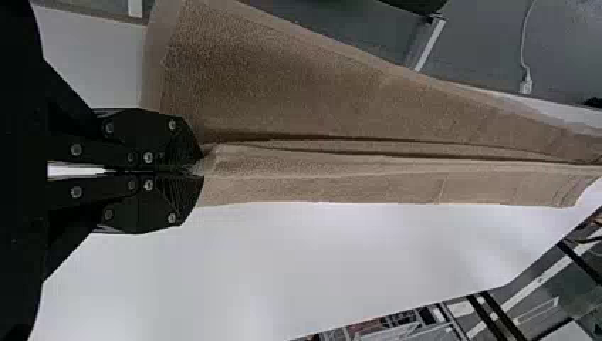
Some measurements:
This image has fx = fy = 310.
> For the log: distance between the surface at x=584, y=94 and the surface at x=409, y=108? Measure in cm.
Somewhere around 220.1 cm.
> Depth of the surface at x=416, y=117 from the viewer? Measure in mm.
Roughly 351 mm from the viewpoint.
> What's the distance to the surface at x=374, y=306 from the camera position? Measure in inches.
Looks like 27.9 in.
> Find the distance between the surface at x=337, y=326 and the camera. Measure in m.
Maybe 0.706 m.
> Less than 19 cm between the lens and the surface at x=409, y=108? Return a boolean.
false
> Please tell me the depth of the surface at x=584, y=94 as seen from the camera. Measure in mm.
Roughly 1841 mm.
